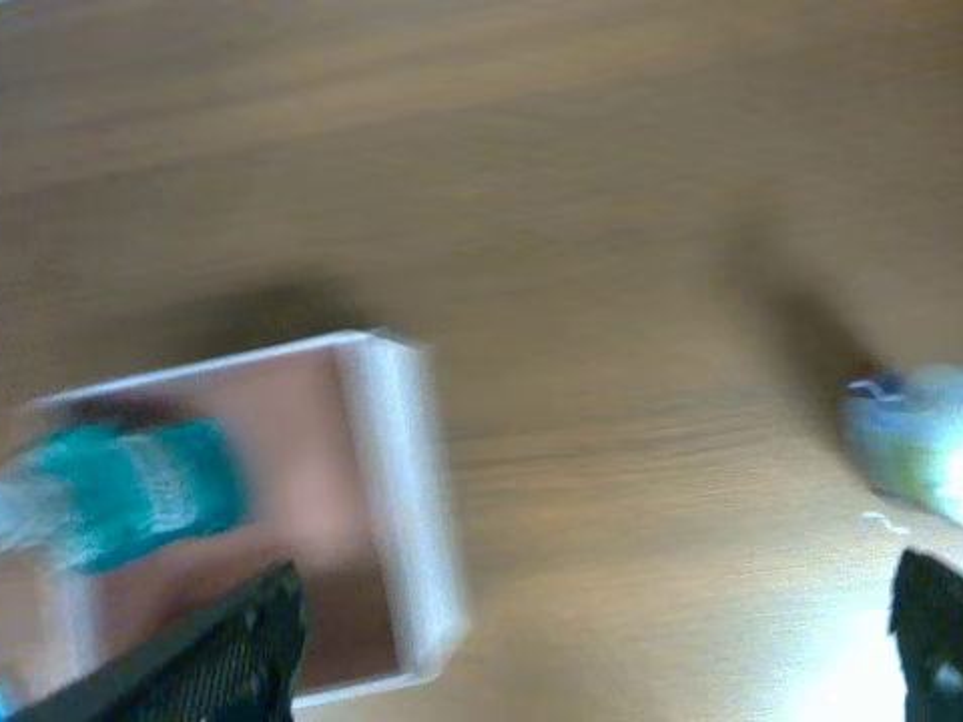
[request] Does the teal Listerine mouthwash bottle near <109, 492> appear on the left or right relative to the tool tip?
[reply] left
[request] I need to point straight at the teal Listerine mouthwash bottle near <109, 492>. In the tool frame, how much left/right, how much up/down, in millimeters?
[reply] 231 millimeters to the left, then 121 millimeters down
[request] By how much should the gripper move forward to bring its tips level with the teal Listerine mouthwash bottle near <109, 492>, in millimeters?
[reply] 189 millimeters
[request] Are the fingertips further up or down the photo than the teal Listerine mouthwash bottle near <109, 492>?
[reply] down
